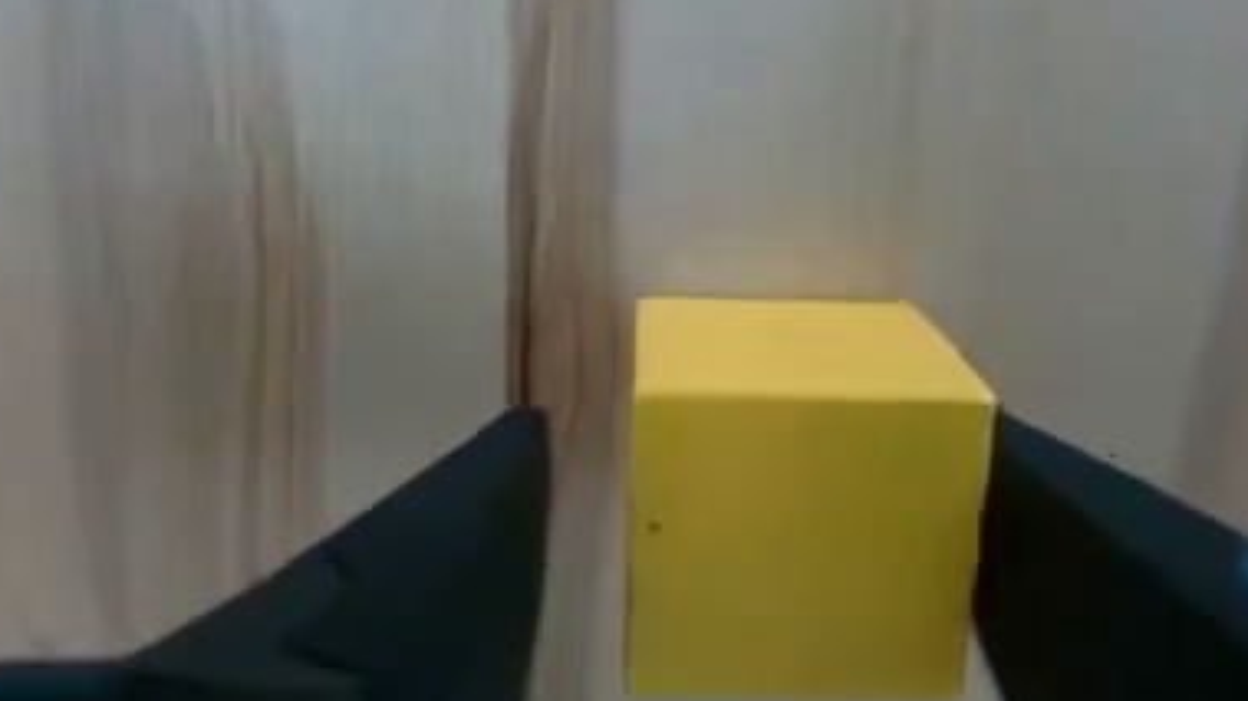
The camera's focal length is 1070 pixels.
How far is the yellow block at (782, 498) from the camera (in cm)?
9.5
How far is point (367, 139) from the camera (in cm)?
11.5
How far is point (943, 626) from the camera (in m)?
0.10
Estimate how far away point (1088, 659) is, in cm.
7.7
